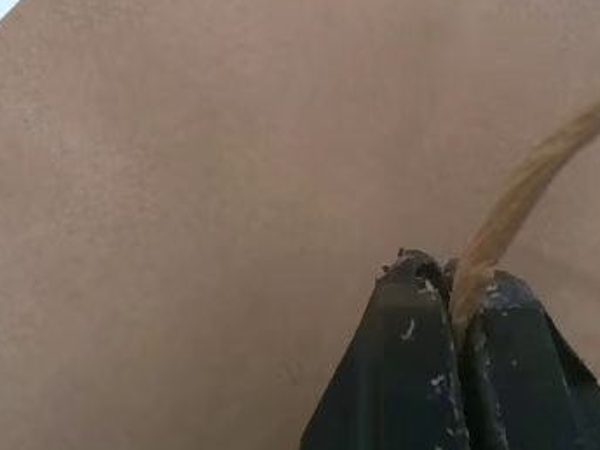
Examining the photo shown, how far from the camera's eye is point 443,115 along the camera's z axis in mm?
120

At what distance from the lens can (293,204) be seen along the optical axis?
109mm

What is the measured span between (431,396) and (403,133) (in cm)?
6.3

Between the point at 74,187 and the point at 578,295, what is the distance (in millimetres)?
86

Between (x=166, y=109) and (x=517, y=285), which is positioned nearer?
(x=517, y=285)

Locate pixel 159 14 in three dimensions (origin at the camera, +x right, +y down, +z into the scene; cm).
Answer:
(-2.4, -3.6, 12.3)

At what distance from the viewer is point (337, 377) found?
0.07m

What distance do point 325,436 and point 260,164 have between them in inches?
2.19

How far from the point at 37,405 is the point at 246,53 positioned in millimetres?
64

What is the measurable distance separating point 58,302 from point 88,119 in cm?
3.0

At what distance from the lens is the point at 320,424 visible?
6.7 centimetres

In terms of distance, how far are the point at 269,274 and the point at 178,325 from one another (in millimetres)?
15

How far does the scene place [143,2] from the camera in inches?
4.89

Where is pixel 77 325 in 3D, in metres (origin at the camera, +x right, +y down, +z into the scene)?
(-0.030, 0.014, 0.098)

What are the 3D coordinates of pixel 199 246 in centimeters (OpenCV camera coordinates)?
(-1.4, 0.3, 10.5)

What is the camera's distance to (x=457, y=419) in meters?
0.06

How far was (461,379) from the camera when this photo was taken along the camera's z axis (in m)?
0.07

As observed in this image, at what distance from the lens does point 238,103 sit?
11.6 centimetres

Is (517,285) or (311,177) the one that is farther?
(311,177)

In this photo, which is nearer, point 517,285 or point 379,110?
point 517,285

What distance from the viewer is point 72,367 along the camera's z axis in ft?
0.32
